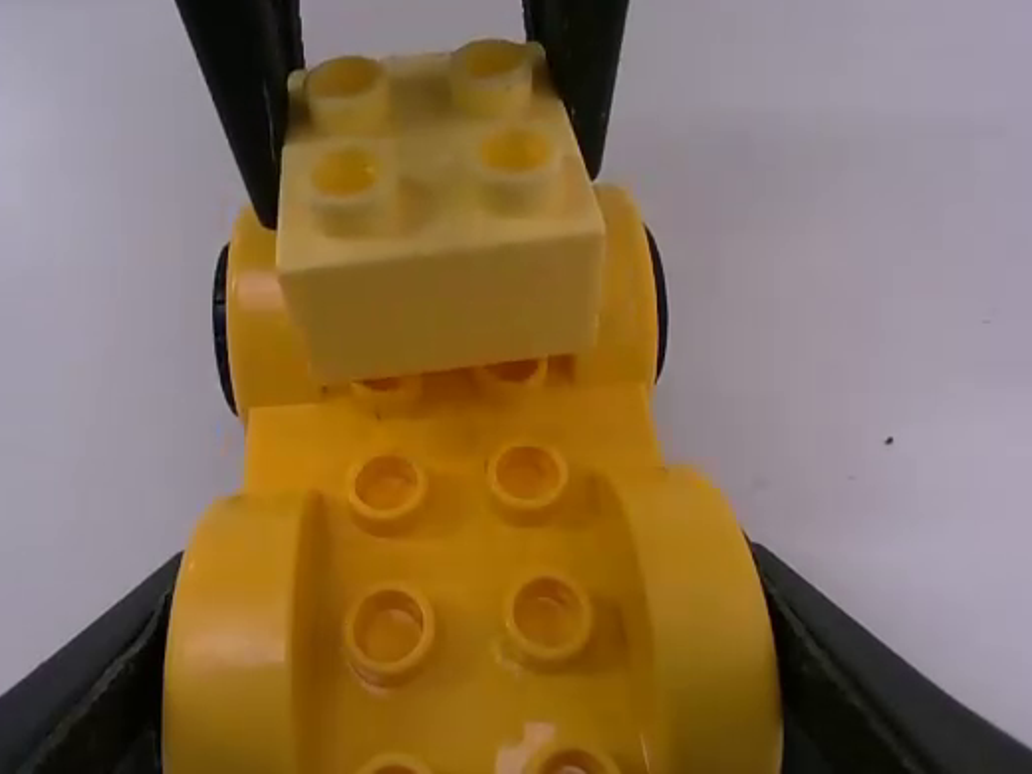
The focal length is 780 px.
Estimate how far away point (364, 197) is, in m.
0.078
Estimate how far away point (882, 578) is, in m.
0.104
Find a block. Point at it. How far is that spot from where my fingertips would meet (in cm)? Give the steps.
Where the fingertips would meet: pixel (474, 592), depth ~ 9.5 cm
Block: pixel (441, 219), depth ~ 8.0 cm
Forward = object depth - fingertip depth = 8.0 - 9.5 = -1.5 cm
Right of the fingertips ~ -0.3 cm
Down from the fingertips ~ -4.4 cm
Distance = sqrt(forward**2 + right**2 + down**2) = sqrt((-1.5)**2 + (-0.3)**2 + (-4.4)**2) = 4.7 cm
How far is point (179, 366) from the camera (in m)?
0.127
